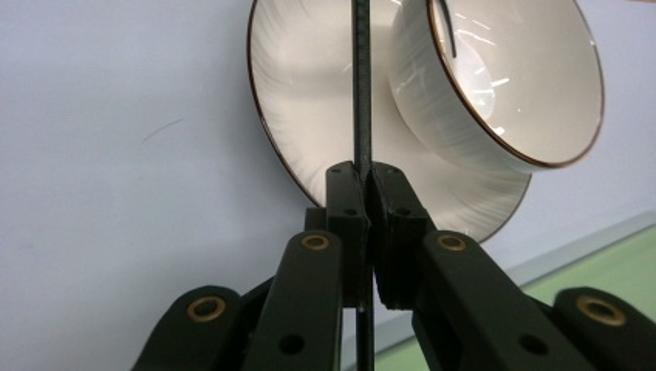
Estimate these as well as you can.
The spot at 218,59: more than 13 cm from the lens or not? yep
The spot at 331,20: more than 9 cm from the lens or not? yep
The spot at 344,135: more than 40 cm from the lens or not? nope
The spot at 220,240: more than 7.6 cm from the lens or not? yep
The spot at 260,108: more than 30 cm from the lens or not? nope
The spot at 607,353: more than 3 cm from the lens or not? yep
